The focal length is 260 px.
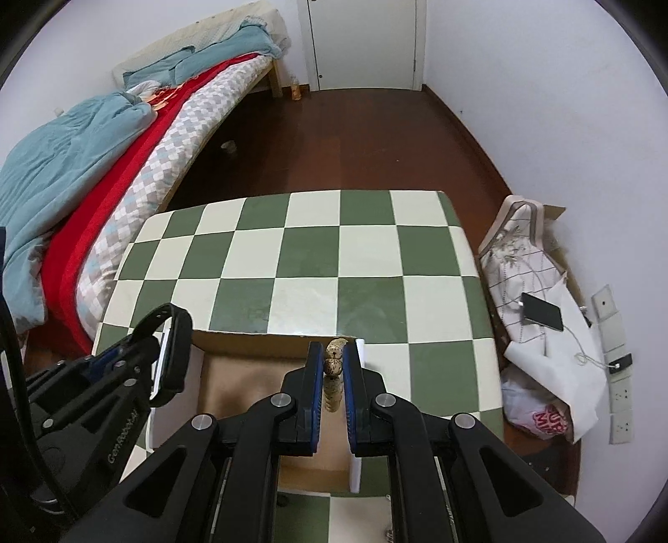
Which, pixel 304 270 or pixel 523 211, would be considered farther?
pixel 523 211

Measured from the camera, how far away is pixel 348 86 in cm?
167.7

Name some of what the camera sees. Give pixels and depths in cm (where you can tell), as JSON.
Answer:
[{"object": "band", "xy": [175, 346]}, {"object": "tan wooden bead bracelet", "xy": [332, 363]}, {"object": "phone", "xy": [542, 313], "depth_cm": 48.1}]

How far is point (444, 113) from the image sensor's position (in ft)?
4.551

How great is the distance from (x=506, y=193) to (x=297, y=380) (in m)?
1.227

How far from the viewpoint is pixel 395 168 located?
108.6 cm

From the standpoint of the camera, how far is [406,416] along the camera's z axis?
65mm

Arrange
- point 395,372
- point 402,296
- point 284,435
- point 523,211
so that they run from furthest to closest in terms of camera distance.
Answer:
point 523,211 > point 402,296 > point 395,372 > point 284,435

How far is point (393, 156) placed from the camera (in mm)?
1141

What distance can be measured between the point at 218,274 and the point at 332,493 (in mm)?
293

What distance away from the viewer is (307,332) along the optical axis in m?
0.272

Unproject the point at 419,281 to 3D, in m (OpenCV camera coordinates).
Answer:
(0.102, -0.003, 0.291)

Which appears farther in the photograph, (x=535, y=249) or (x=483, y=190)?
(x=483, y=190)

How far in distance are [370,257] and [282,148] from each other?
3.971ft

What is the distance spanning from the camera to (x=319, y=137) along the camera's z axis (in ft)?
4.177

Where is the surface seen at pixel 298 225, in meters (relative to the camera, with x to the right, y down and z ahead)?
(-0.047, -0.081, 0.347)

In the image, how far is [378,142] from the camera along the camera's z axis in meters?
1.210

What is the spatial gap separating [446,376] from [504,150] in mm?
1134
